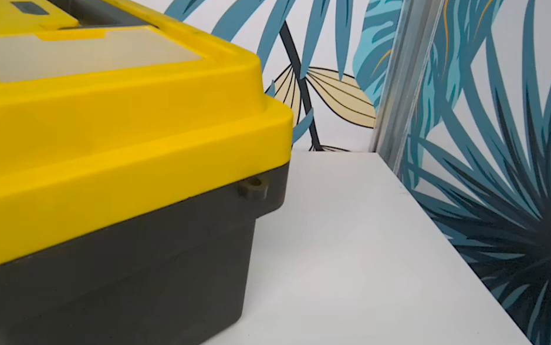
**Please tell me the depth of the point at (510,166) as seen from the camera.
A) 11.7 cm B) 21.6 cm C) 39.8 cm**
C) 39.8 cm

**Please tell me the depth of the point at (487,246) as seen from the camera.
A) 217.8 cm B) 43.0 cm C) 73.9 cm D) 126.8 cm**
B) 43.0 cm

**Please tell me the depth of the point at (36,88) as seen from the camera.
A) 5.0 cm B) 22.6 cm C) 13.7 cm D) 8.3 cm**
C) 13.7 cm

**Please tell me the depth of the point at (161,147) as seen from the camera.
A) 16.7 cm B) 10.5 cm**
A) 16.7 cm

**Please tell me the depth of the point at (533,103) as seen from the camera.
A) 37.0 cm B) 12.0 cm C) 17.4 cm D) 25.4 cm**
A) 37.0 cm

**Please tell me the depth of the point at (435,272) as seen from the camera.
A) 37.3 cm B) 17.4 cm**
A) 37.3 cm

